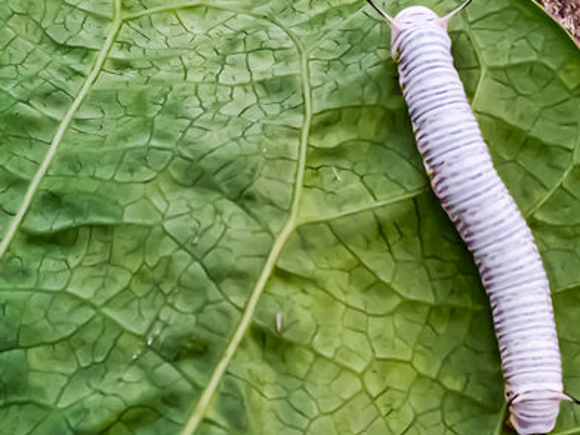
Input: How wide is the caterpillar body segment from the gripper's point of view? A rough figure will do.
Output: Approximately 6 mm.
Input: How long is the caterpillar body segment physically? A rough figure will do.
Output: Approximately 42 mm.
